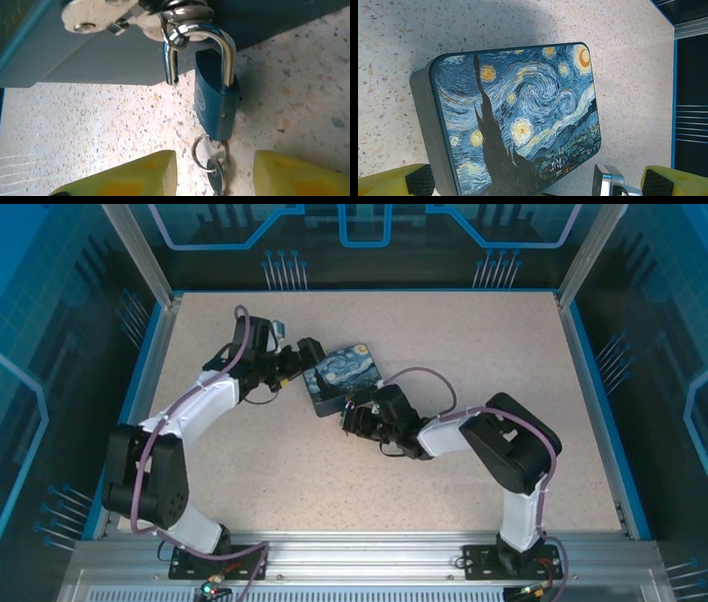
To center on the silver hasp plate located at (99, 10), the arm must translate left.
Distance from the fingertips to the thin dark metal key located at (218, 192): 3 centimeters.
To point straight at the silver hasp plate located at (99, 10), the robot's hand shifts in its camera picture up.
